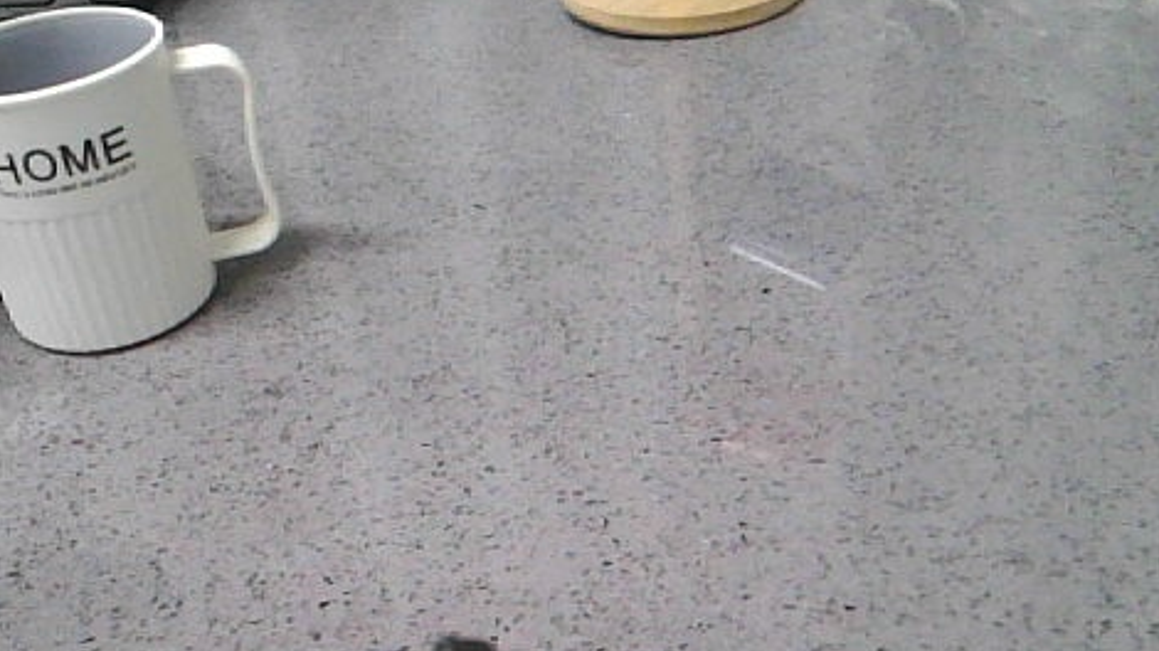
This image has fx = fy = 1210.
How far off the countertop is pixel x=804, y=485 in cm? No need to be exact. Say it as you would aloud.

zero centimetres

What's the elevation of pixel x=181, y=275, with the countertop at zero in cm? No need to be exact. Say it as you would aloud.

two centimetres

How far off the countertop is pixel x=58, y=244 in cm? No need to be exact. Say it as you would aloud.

five centimetres

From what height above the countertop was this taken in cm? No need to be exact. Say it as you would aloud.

twenty-two centimetres

